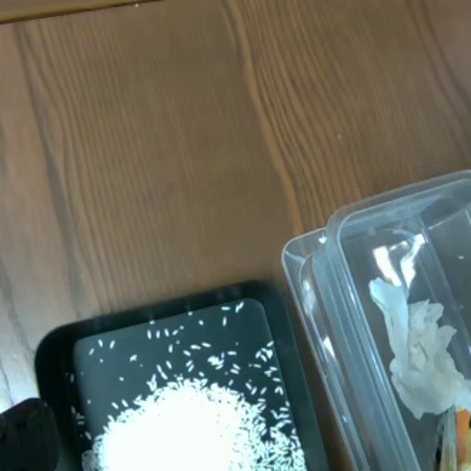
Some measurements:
Along the gripper's axis, how far is the black tray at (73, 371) ahead of the jaws?
A. 103 mm
B. 49 mm
C. 216 mm
D. 454 mm
Answer:
C.
Left of the end effector or right of it, where's the black tray?
A. right
B. left
Answer:
B.
